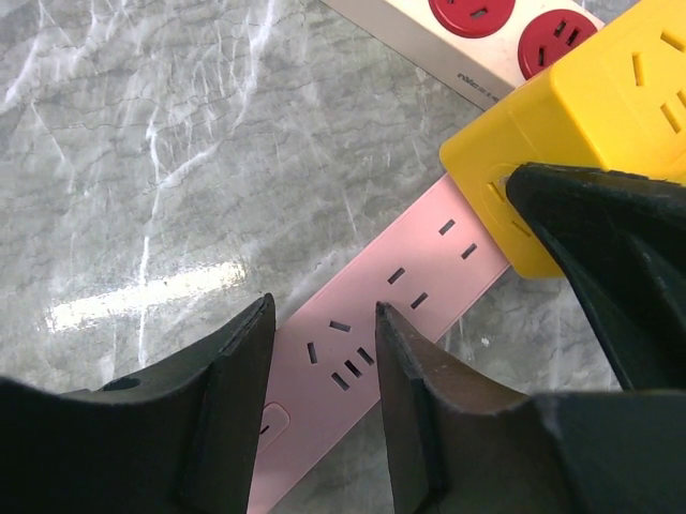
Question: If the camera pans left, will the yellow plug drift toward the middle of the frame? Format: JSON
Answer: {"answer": "no"}

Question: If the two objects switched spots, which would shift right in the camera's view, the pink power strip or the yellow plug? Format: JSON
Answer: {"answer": "the pink power strip"}

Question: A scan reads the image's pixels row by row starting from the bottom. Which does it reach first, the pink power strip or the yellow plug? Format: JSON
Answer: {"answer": "the pink power strip"}

